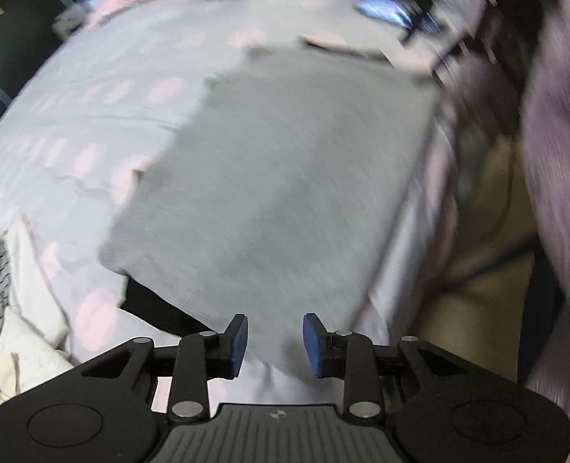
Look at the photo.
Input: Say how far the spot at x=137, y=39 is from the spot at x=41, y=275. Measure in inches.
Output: ~24.8 inches
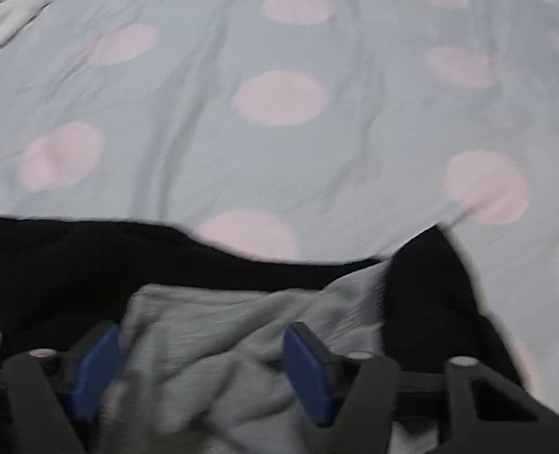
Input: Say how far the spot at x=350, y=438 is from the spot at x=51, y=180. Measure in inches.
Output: ~12.3 inches
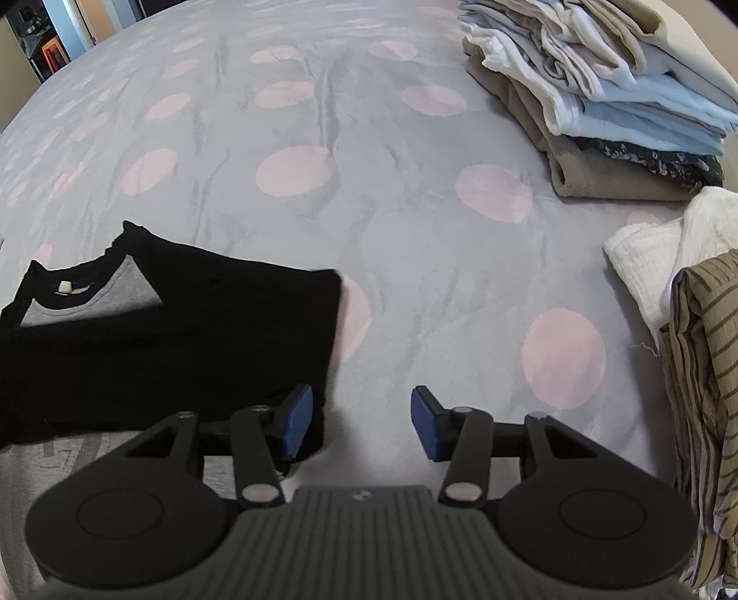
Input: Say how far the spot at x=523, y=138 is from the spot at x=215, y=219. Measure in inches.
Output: ~12.2 inches
